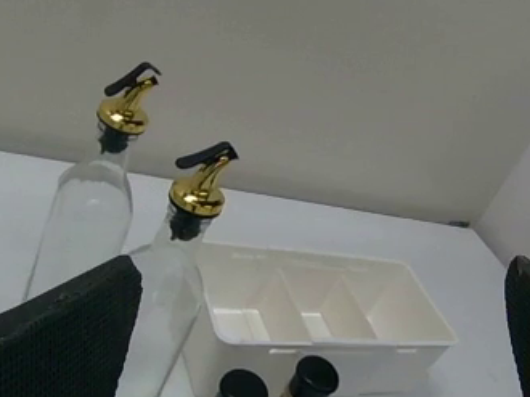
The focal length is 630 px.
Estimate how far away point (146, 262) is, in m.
0.41
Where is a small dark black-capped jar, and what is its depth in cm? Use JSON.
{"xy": [313, 383], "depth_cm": 53.3}
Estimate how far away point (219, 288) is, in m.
0.69
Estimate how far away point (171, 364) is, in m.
0.45
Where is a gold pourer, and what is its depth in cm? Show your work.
Pixel: (121, 113)
Edges: (119, 132), (134, 70)
Apparent size = √((134 - 119)² + (132 - 70)²) = 64 px
Real size ≈ 4.4 cm
Depth = focal length · real size / apparent size = 630 · 4.4 / 64 = 43.3 cm
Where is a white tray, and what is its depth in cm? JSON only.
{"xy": [281, 306], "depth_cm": 69.5}
